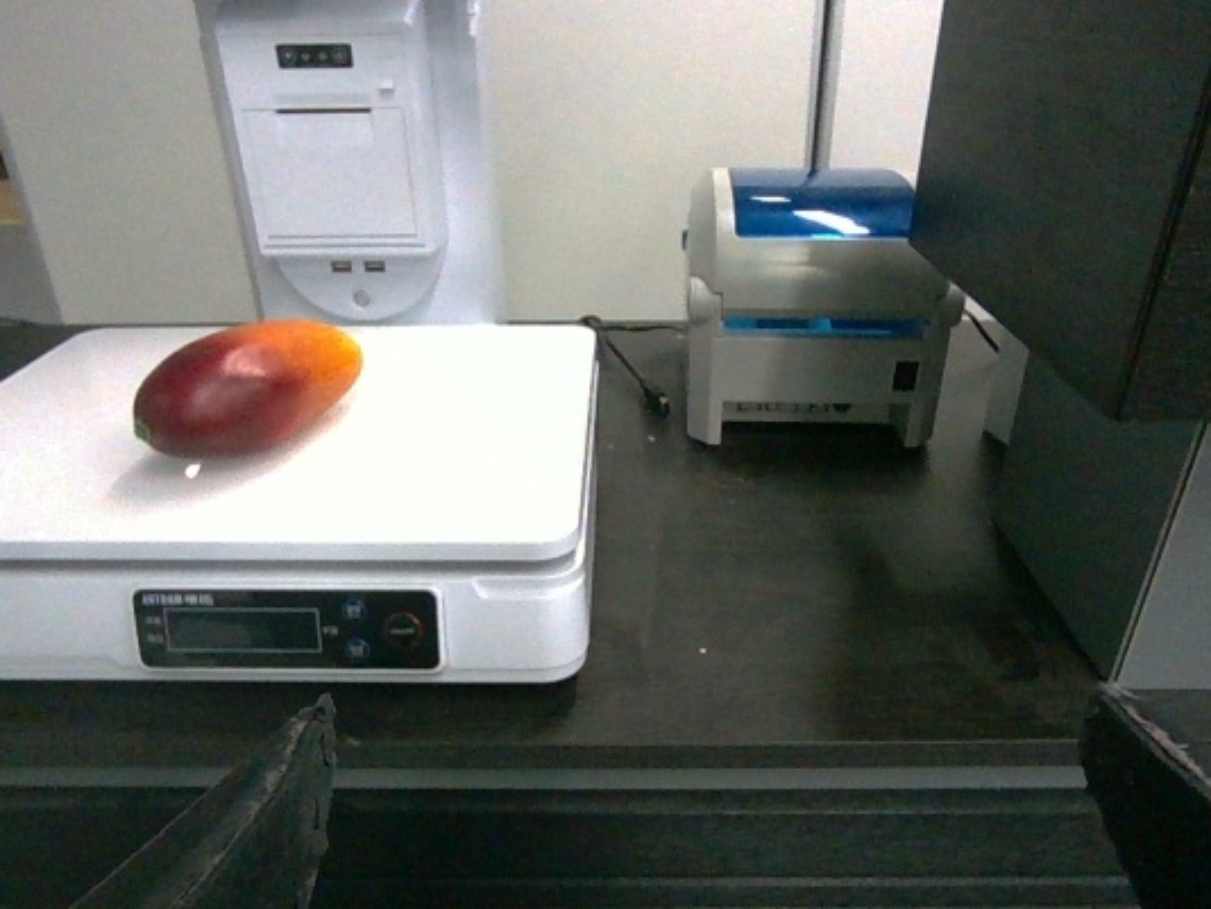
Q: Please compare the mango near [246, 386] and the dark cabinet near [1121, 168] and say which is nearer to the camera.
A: the dark cabinet
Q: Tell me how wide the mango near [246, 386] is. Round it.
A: approximately 6 centimetres
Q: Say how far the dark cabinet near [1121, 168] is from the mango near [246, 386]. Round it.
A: approximately 36 centimetres
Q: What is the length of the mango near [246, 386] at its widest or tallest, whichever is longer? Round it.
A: approximately 11 centimetres
